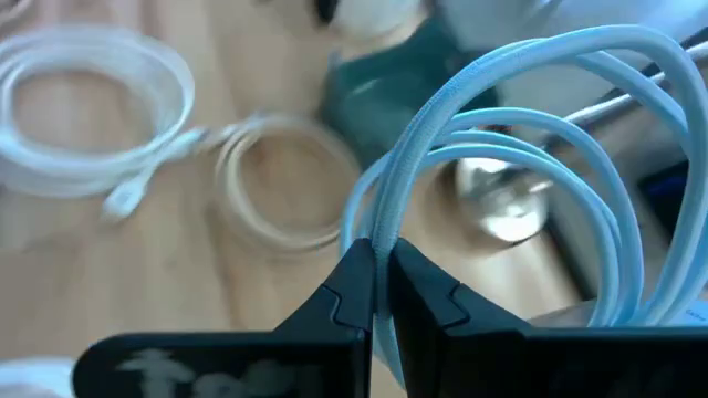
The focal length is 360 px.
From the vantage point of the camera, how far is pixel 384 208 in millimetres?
101

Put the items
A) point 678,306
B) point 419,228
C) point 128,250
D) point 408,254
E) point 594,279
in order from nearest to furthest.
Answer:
point 408,254, point 678,306, point 128,250, point 419,228, point 594,279

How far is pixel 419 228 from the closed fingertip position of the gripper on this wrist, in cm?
29.7

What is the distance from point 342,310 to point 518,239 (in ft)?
1.276

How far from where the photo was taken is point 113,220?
0.920 feet

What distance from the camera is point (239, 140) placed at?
35.4cm

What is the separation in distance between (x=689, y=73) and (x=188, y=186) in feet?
1.058

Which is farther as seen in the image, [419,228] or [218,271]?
[419,228]

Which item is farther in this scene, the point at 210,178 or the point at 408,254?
the point at 210,178

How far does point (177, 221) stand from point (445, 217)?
0.920 ft

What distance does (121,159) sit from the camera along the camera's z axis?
0.963ft

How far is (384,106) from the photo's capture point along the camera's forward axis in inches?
17.76

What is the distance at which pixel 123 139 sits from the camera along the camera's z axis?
0.309m

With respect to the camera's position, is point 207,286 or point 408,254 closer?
point 408,254

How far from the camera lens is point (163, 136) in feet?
1.047

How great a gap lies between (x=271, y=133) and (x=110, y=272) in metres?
0.189

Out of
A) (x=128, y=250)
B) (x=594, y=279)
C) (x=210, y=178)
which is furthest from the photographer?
(x=594, y=279)

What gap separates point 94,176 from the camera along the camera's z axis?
11.32 inches

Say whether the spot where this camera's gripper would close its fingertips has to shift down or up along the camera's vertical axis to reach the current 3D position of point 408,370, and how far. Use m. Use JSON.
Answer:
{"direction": "down", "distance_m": 0.022}

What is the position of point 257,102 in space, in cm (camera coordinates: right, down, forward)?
(-10.1, -10.1, 38.1)

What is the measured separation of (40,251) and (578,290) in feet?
1.813

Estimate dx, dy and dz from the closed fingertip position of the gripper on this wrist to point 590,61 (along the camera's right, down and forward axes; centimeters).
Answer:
(6.4, -6.2, 0.3)

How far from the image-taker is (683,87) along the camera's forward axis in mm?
110

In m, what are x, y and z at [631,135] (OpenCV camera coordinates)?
(0.239, -0.054, 0.307)

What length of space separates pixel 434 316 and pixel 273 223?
28.0 cm

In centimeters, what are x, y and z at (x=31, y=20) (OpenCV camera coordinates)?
(-28.7, -15.9, 32.0)

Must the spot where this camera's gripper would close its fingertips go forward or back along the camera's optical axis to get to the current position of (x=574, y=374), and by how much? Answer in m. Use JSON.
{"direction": "back", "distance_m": 0.073}
